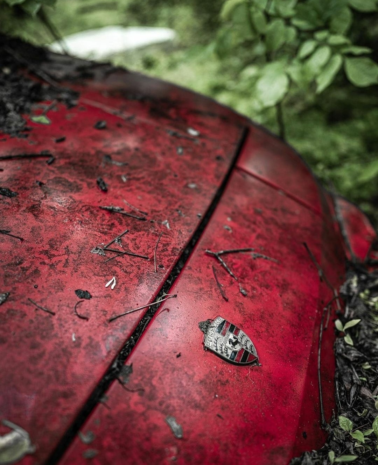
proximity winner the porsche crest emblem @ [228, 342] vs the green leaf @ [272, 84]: the porsche crest emblem
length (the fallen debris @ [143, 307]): 0.073 meters
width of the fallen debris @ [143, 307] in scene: 0.003 meters
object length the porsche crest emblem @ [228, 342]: 0.068 meters
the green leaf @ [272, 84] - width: 0.051 meters
